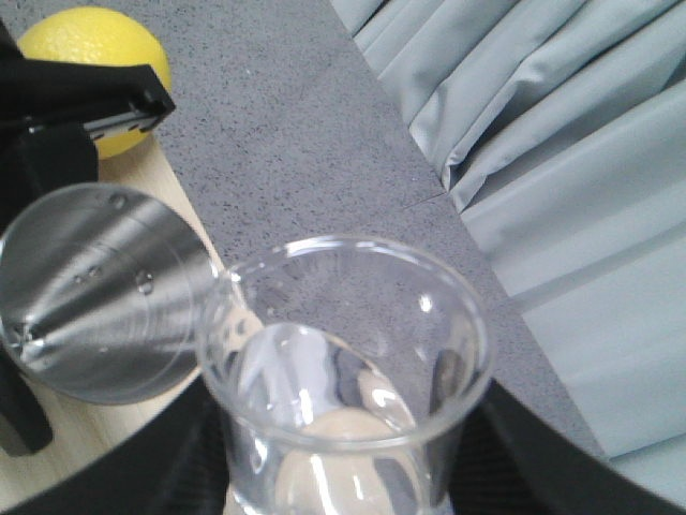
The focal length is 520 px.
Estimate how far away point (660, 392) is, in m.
0.497
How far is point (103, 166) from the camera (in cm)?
27.6
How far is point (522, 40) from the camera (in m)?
0.474
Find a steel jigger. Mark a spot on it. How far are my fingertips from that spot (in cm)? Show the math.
Where the fingertips would meet: at (349, 388), depth ≈ 11.7 cm
Steel jigger: at (103, 290), depth ≈ 12.0 cm
Ahead = object depth − fingertip depth = 12.0 − 11.7 = 0.3 cm
Right of the fingertips ≈ -5.6 cm
Down from the fingertips ≈ -2.2 cm
Total distance = √(ahead² + right² + down²) = √(0.3² + (-5.6)² + (-2.2)²) = 6.0 cm
